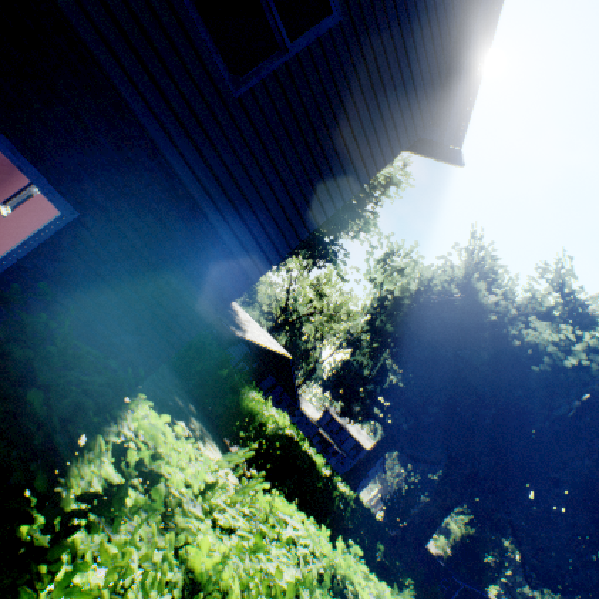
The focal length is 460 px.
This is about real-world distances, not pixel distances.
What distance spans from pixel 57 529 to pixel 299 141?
4600mm

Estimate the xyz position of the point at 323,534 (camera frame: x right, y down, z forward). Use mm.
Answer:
(234, 2274, 4791)

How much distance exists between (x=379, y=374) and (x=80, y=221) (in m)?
70.1

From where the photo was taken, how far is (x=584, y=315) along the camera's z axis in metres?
31.0

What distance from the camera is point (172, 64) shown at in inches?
157

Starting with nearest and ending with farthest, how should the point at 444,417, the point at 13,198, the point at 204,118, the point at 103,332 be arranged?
the point at 204,118, the point at 103,332, the point at 13,198, the point at 444,417

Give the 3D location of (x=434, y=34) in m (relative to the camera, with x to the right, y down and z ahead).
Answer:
(1.78, -3.50, 5.64)

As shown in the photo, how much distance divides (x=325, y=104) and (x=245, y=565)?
4564mm

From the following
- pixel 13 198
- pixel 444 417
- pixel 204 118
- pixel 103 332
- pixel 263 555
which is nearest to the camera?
pixel 263 555

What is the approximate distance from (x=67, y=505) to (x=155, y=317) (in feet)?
12.6

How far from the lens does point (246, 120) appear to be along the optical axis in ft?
15.4

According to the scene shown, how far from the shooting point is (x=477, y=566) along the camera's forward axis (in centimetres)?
6583

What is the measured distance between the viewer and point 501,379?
2859 cm

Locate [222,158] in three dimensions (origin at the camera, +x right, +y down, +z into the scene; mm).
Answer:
(-828, -1522, 4737)

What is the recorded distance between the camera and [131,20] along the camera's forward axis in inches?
143

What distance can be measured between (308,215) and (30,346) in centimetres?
422

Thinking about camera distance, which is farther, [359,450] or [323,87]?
[359,450]

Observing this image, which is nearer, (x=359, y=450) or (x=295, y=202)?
(x=295, y=202)

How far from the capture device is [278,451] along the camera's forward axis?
19.4 m

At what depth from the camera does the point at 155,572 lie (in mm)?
1835

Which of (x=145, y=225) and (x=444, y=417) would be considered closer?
(x=145, y=225)

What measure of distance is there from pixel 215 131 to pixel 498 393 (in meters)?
28.0

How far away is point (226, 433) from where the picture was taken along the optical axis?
63.8ft
